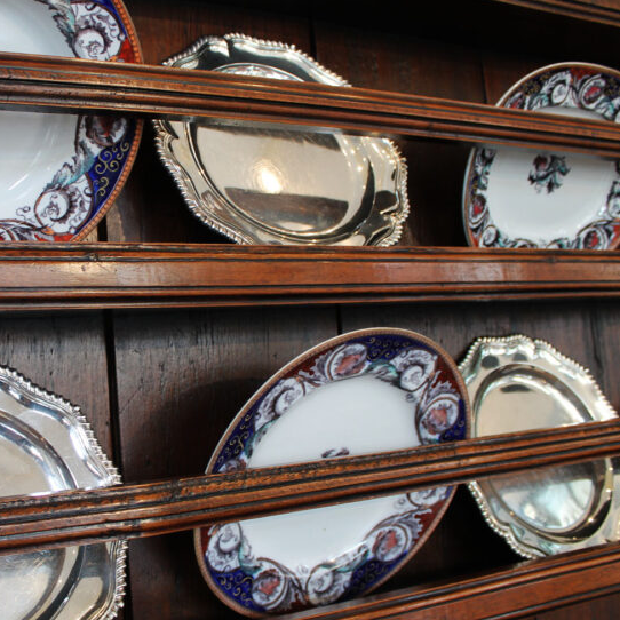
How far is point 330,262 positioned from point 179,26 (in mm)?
263

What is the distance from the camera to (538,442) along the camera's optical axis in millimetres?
517

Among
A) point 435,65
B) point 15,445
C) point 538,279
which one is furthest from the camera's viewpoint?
point 435,65

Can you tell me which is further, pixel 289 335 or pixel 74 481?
pixel 289 335

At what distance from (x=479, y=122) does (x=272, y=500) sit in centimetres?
33

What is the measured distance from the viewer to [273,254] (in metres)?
0.47

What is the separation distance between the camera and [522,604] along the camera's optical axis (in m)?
0.54

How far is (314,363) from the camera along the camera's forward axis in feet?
1.59

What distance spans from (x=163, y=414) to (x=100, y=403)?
1.8 inches

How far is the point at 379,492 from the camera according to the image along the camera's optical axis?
466 mm

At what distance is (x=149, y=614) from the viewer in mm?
509

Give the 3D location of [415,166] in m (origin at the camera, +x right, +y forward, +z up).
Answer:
(0.10, 0.67, 0.14)

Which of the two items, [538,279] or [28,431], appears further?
[538,279]

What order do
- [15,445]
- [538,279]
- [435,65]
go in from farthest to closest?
1. [435,65]
2. [538,279]
3. [15,445]

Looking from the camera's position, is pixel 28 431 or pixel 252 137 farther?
pixel 252 137

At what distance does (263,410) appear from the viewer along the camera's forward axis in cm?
49

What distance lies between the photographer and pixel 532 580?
543 millimetres

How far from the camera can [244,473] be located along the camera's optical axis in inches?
17.0

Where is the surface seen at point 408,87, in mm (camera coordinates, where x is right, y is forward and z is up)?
(96, 692, 216)

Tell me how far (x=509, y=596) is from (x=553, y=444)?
0.40 feet

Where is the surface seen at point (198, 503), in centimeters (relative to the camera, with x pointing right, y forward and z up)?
(-7, 42, -11)

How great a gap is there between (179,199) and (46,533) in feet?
0.93

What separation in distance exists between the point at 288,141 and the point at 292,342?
17 cm
